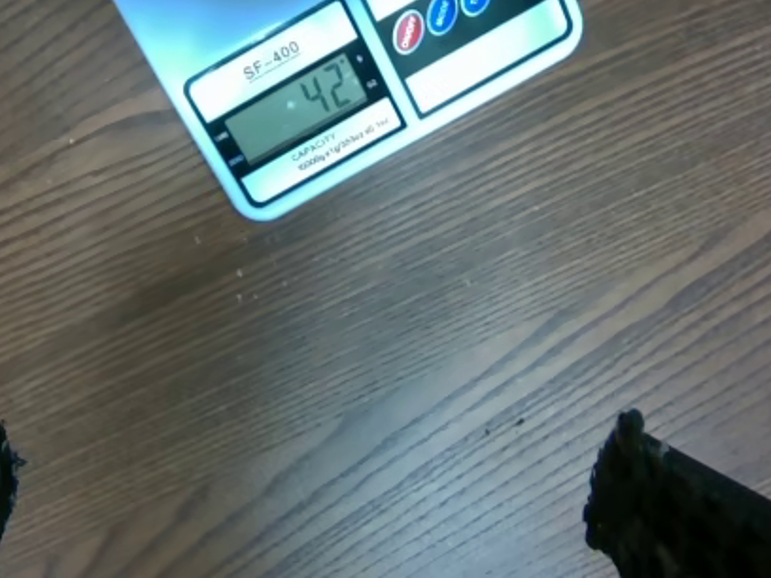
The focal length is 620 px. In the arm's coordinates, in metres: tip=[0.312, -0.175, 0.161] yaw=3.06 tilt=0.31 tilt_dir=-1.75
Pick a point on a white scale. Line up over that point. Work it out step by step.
White scale: pixel (325, 48)
Spot straight below the gripper: (302, 260)
Offset right in the picture ≈ 0.008 m
Offset up in the picture ≈ 0.085 m
Picture right, in the arm's axes = (cos(yaw), sin(yaw)) = (cos(3.06), sin(3.06)) = (-0.997, 0.082)
Picture up, in the arm's axes = (-sin(yaw), cos(yaw)) = (-0.082, -0.997)
Move = offset right · picture right + offset up · picture up = 0.008 · (-0.997, 0.082) + 0.085 · (-0.082, -0.997) = (-0.015, -0.084) m
Goal = tip + move = (0.312, -0.175) + (-0.015, -0.084) = (0.297, -0.259) m
Distance to move = √((-0.015)² + (-0.084)²) = 0.085 m
Lined up before the move (within 0.02 m)? 0.085 ≥ 0.02, so no
